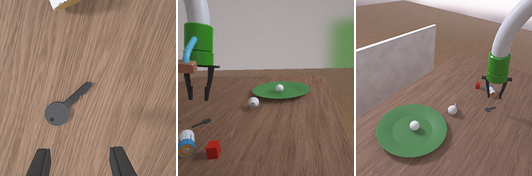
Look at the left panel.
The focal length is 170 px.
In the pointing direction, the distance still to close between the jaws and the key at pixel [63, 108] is 2.6 inches.
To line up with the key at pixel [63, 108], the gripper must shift left.
